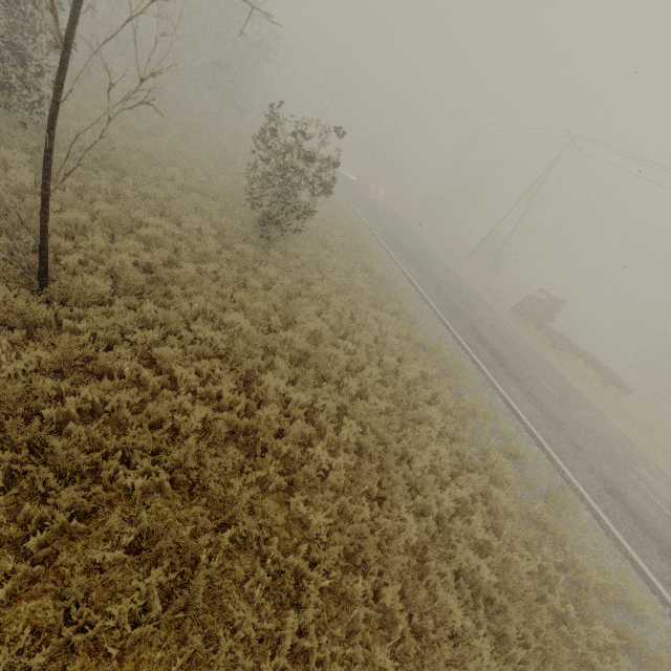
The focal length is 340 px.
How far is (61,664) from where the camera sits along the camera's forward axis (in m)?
3.40

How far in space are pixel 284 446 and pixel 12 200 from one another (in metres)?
9.47

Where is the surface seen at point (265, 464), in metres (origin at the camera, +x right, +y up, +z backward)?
(-1.20, -2.24, -5.80)

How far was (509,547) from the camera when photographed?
22.8 feet

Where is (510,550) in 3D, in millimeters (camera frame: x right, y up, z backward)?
(3628, -4478, -6973)

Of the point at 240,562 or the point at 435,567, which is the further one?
the point at 435,567

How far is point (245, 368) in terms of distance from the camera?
7.07 meters

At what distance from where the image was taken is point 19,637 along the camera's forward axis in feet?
11.2

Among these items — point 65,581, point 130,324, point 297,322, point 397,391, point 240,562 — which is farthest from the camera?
point 297,322

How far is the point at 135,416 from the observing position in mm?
5512

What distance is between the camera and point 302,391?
25.1ft

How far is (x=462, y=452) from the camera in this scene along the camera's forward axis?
8562 mm

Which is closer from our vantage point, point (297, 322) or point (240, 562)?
point (240, 562)

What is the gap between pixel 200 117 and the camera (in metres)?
26.3

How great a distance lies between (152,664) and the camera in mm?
3668

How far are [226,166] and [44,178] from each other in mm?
15817

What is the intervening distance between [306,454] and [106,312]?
16.9ft

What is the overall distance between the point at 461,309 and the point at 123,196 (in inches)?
622

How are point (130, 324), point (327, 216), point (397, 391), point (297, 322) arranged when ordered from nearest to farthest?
point (130, 324) < point (397, 391) < point (297, 322) < point (327, 216)

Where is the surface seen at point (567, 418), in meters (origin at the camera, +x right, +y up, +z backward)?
(8.87, -3.19, -12.82)

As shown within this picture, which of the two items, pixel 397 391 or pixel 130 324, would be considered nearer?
pixel 130 324

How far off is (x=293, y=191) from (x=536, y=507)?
12.2 meters
